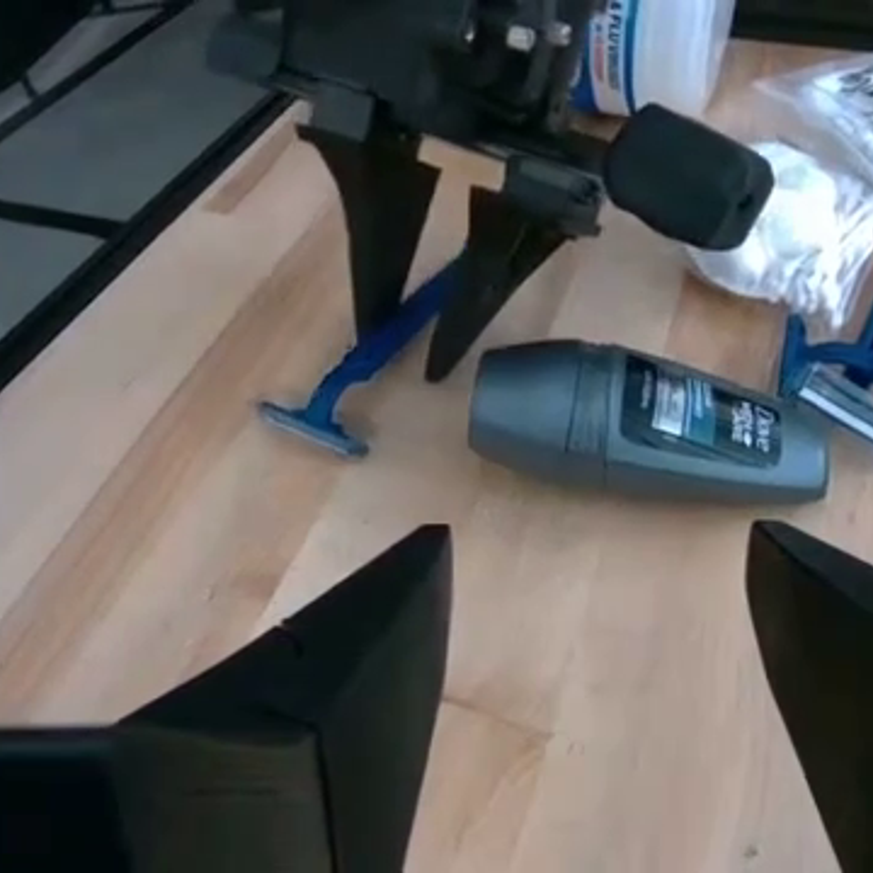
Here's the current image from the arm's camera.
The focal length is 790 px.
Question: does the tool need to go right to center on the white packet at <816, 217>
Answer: Yes.

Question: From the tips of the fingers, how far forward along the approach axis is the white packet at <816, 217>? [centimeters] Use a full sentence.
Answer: In the gripper's forward direction, the gap from the tips to the white packet at <816, 217> measures 22.7 cm.

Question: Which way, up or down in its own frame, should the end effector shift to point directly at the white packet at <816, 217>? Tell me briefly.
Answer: Shift up.

